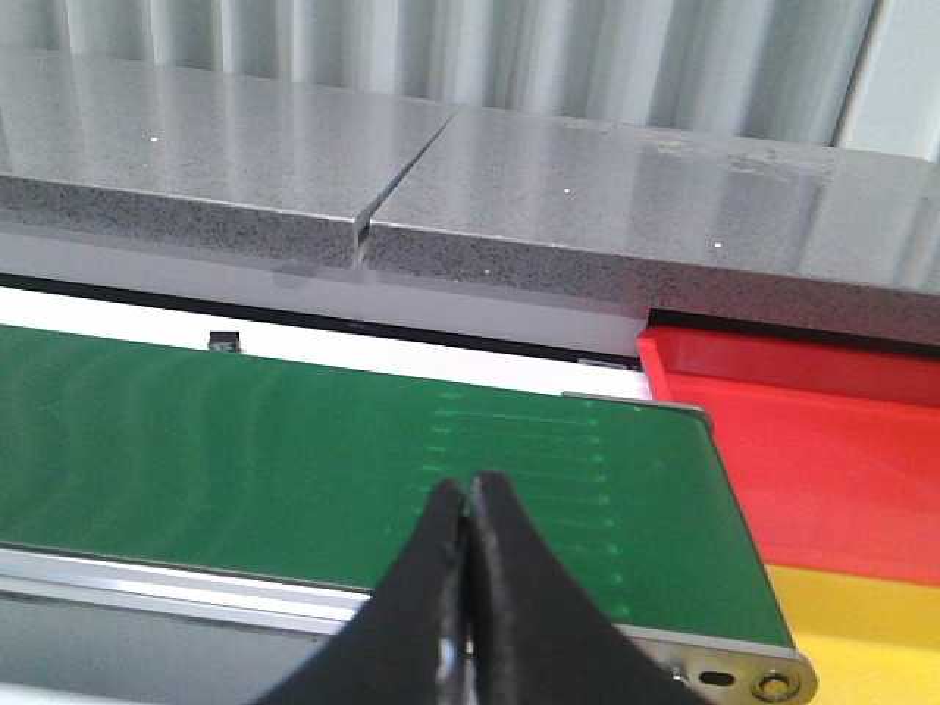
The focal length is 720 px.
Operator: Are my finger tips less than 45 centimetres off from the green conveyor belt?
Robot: yes
